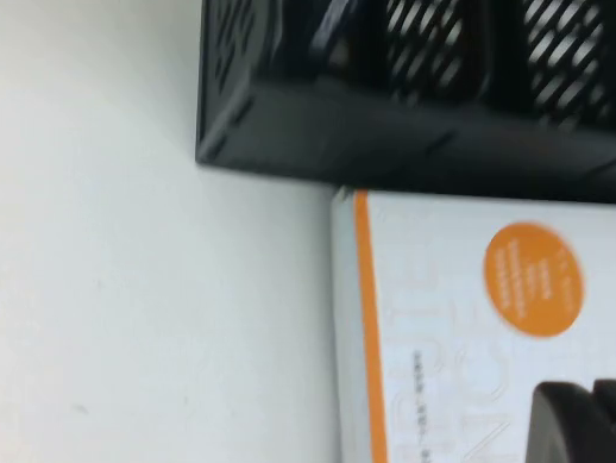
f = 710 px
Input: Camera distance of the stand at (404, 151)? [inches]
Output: approximately 11.8 in
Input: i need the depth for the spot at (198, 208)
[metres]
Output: approximately 0.321 m
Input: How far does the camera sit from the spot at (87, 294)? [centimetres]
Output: approximately 29.3 cm
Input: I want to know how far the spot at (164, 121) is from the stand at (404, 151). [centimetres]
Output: approximately 11.2 cm
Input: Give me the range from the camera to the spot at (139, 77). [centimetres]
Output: approximately 33.2 cm
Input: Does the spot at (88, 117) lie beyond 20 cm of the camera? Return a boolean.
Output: true
